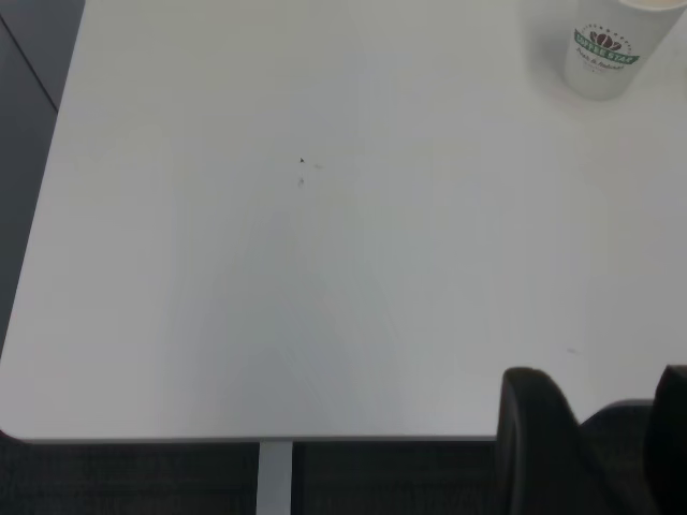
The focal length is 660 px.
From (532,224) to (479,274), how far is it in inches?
2.59

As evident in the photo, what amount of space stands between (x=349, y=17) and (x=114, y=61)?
22.7 centimetres

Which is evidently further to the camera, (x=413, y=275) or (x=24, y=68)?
(x=24, y=68)

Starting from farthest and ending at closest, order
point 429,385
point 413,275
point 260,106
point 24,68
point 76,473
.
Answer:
point 76,473
point 24,68
point 260,106
point 413,275
point 429,385

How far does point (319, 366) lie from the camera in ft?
1.612

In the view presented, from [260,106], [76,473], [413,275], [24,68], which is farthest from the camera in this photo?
[76,473]

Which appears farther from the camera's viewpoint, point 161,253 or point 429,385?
point 161,253

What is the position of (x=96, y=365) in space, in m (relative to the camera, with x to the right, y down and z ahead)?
(-0.189, 0.075, 0.493)

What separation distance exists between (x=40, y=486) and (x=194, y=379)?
0.948 m

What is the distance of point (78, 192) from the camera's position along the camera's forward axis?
0.559m

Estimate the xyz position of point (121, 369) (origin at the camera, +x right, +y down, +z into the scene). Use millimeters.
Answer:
(-170, 78, 491)

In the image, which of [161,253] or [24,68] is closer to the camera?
[161,253]

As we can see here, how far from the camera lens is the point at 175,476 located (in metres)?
1.248

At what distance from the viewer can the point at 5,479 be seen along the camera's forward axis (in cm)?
125.1

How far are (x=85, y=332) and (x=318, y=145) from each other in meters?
0.246

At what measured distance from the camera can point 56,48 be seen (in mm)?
1104

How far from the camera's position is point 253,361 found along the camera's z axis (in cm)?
49.4

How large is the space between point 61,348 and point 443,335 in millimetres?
288

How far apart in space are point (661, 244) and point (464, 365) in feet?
0.643

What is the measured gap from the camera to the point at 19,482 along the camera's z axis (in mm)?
1247

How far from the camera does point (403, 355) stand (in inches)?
19.50

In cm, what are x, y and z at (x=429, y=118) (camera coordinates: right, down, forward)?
(7.1, -13.2, 59.3)

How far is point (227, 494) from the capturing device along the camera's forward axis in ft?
4.050
